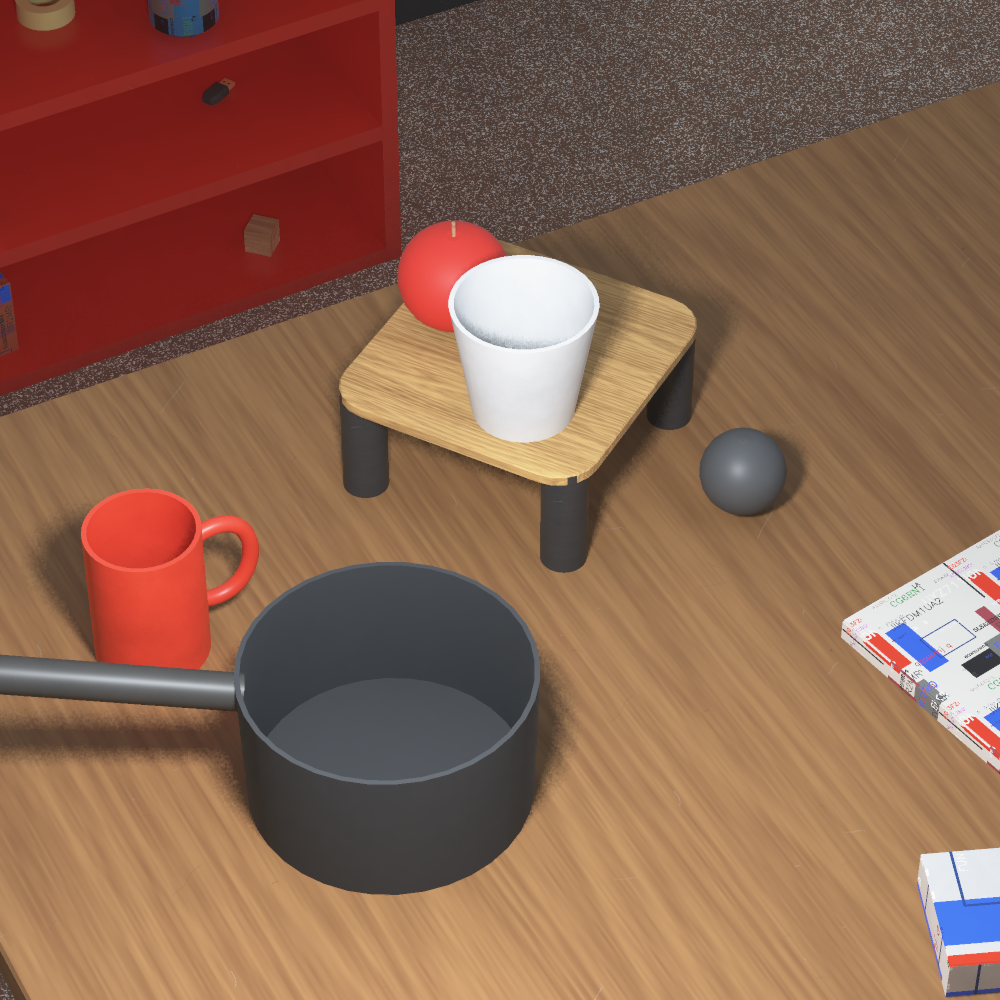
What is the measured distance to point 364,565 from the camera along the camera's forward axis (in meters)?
1.927

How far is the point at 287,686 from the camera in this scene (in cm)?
195.3

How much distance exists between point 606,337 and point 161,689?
40.4 cm

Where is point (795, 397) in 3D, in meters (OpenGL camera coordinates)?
(0.190, 0.066, -2.173)

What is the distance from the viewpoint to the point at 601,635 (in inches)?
79.47

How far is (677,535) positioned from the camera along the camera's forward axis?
208.1 centimetres

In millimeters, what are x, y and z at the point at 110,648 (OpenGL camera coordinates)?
(-228, -87, -1975)

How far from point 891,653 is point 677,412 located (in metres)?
0.242

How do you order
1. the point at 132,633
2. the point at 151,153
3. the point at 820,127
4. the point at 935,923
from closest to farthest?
1. the point at 935,923
2. the point at 132,633
3. the point at 151,153
4. the point at 820,127

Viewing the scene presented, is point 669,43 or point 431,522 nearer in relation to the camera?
point 431,522

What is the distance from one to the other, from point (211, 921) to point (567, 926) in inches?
7.73

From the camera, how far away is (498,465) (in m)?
2.016

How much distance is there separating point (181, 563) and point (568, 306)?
28.6cm

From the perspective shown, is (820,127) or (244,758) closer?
(244,758)

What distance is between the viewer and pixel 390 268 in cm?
328.0

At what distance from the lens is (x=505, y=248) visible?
7.070 feet

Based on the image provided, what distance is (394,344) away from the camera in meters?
2.088
